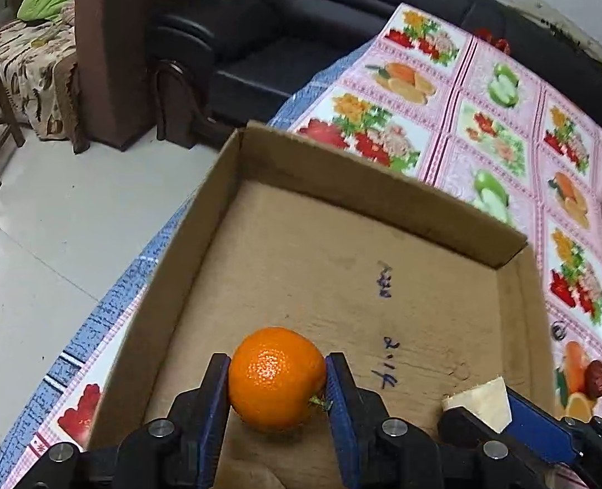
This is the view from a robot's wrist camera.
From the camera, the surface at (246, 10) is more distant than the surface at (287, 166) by 85.8 cm.
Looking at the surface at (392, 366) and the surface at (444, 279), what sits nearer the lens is the surface at (392, 366).
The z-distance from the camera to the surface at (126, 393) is 10.6 cm.
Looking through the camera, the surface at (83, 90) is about 101.2 cm away.
